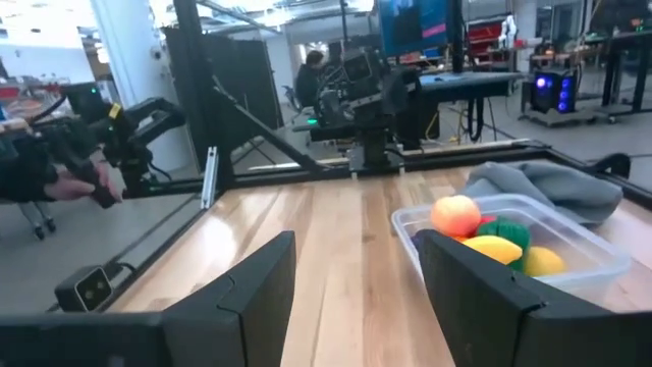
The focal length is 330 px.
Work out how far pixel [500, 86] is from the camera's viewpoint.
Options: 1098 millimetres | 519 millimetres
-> 1098 millimetres
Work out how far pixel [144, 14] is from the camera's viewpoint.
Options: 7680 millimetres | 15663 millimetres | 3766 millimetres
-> 3766 millimetres
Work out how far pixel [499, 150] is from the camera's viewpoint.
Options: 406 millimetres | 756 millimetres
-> 756 millimetres
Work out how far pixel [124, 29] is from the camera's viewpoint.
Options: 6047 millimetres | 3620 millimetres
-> 3620 millimetres
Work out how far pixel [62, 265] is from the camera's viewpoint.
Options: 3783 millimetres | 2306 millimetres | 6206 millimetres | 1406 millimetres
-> 2306 millimetres
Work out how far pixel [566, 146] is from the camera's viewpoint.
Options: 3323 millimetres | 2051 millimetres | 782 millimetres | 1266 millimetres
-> 3323 millimetres
